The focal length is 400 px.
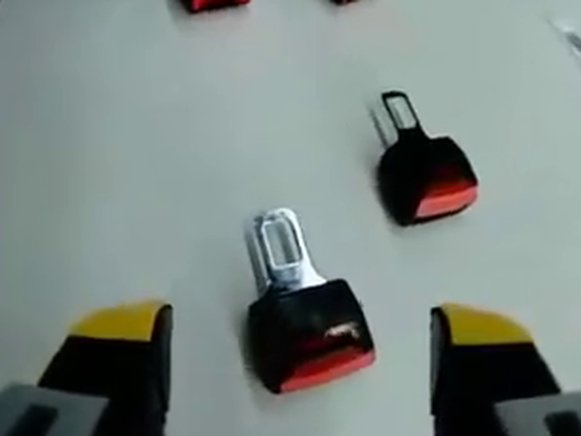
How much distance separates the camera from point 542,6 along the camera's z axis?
0.382 metres

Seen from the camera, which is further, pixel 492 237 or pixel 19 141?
pixel 492 237

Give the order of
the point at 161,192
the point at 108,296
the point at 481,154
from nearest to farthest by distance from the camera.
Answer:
the point at 108,296 → the point at 161,192 → the point at 481,154

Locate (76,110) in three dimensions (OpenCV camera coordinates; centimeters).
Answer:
(-12.6, -5.8, 20.4)

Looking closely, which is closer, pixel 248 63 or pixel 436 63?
pixel 248 63

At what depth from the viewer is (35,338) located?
159 mm

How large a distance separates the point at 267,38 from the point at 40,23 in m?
0.168

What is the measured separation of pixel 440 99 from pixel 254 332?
206 mm

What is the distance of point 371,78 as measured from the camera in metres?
0.261

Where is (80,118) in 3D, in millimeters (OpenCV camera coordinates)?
(-122, -53, 203)

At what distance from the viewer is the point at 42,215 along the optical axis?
180 mm

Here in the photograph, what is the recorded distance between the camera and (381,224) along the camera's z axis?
0.726 ft

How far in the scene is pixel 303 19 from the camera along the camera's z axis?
26.8cm

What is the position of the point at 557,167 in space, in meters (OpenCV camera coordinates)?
(0.218, -0.030, 0.274)

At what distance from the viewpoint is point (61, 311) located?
0.549 ft

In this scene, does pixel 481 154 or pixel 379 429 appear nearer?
pixel 379 429

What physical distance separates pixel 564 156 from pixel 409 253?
0.621ft

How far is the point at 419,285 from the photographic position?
0.699 feet

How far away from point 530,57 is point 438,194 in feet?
0.800

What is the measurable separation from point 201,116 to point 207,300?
10.4 cm

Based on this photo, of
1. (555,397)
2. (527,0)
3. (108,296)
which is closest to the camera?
(555,397)

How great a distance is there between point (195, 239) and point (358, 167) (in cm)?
10.2

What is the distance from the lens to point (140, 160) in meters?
0.204
